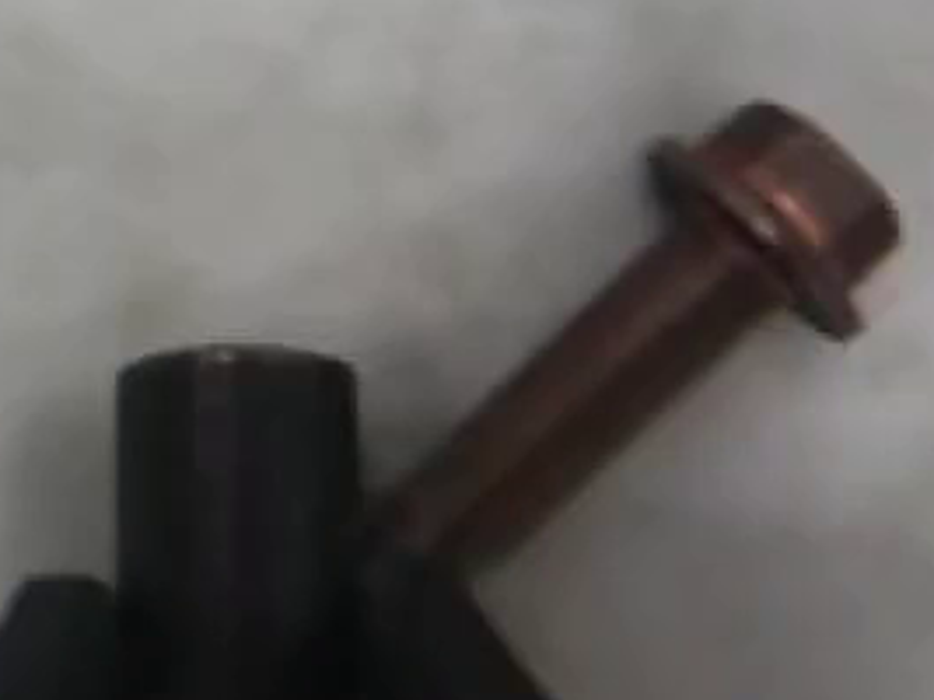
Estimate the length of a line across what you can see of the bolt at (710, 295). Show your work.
Actual span ≈ 3.8 cm
Edge pixels: (517, 548), (830, 140)
Span in the image = √((830 - 517)² + (548 - 140)²) = 514 px
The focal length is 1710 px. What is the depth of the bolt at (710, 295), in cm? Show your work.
Distance from the camera = focal length × actual span / span in the image = 1710 × 3.8 / 514 = 12.6 cm
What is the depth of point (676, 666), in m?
0.147
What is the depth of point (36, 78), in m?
0.133
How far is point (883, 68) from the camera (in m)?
0.142
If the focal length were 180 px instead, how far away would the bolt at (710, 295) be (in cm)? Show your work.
Distance from the camera = focal length × actual span / span in the image = 180 × 3.8 / 514 = 1.3 cm
